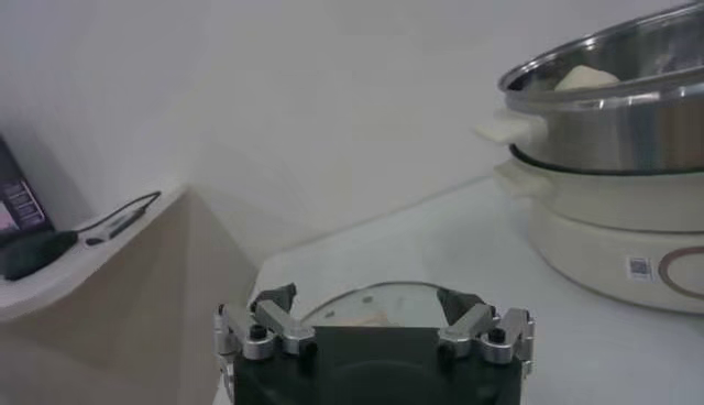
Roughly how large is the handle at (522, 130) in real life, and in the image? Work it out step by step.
Real size ≈ 6.5 cm
Edge pixels: (484, 122), (546, 135)
Size in the image = √((546 - 484)² + (135 - 122)²) = 63 px
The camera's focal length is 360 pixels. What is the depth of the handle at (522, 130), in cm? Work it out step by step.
Distance = focal length × real size / size in the image = 360 × 6.5 / 63 = 37.1 cm
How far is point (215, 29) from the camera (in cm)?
59.6
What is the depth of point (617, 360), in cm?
31.2
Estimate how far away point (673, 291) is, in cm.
30.8
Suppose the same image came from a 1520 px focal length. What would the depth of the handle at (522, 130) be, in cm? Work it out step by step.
Distance = focal length × real size / size in the image = 1520 × 6.5 / 63 = 156.8 cm
